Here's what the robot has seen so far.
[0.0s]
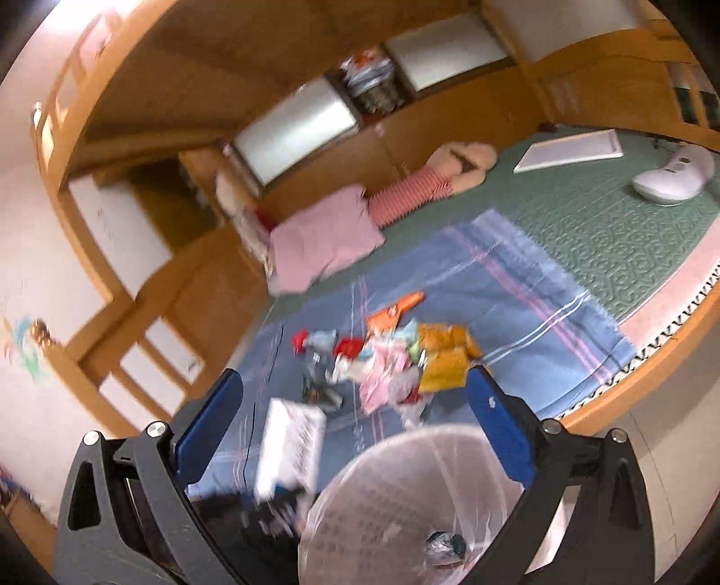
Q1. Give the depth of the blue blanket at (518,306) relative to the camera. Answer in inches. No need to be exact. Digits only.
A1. 17

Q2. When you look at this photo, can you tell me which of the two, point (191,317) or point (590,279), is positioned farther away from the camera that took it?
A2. point (191,317)

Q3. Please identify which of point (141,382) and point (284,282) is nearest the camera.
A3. point (141,382)

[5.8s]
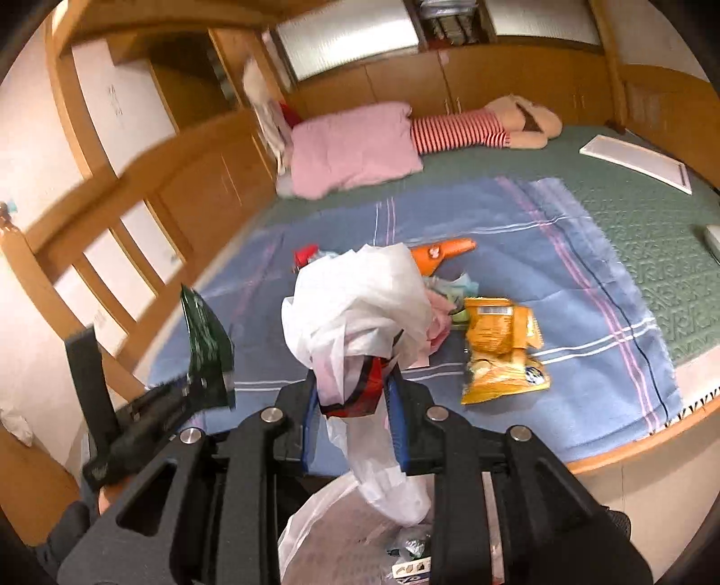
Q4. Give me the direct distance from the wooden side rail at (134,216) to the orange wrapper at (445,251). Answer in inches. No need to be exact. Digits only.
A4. 30

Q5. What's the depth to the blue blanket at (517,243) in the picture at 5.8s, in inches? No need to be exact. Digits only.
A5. 18

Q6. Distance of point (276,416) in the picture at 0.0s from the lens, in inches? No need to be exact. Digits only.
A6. 9

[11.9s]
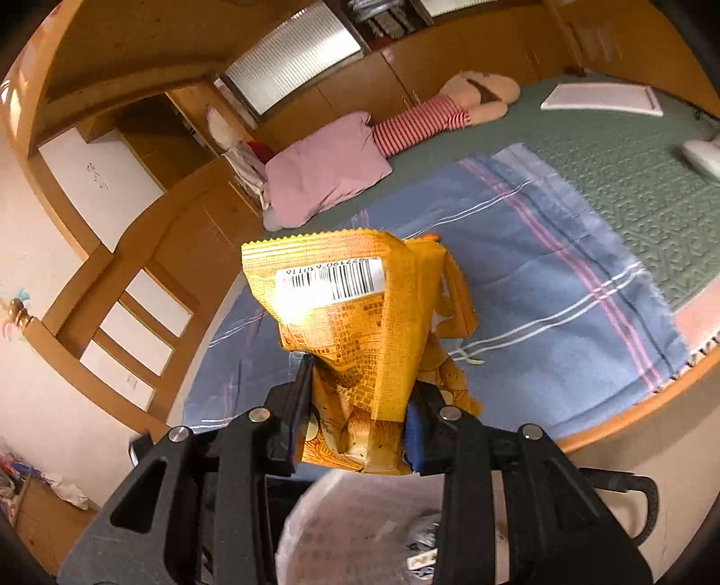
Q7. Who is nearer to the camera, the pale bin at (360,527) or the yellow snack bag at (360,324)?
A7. yellow snack bag

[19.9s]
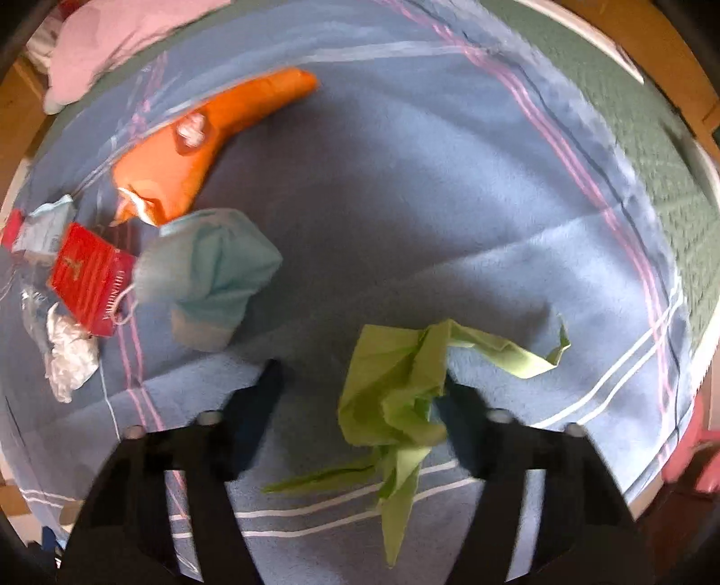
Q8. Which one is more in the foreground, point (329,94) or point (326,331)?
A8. point (326,331)

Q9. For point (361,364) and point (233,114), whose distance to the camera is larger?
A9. point (233,114)

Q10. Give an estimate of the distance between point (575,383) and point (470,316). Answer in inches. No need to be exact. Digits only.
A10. 3

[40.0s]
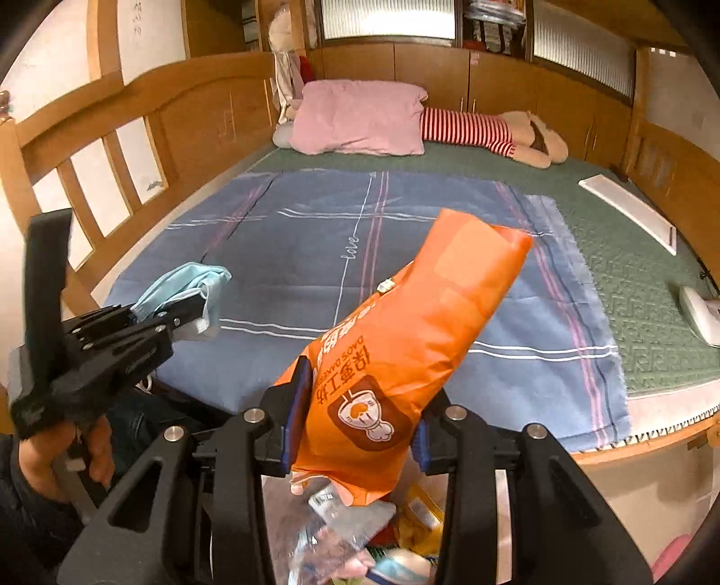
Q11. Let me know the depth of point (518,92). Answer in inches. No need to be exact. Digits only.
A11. 38

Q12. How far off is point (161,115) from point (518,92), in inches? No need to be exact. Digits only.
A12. 61

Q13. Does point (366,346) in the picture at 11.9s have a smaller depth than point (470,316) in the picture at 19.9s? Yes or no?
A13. Yes.

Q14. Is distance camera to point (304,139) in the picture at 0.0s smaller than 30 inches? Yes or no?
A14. No.

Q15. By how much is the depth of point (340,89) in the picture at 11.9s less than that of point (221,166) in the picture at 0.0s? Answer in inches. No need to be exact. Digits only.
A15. 12

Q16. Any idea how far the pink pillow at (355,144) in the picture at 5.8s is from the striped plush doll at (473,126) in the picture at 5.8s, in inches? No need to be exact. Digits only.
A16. 19

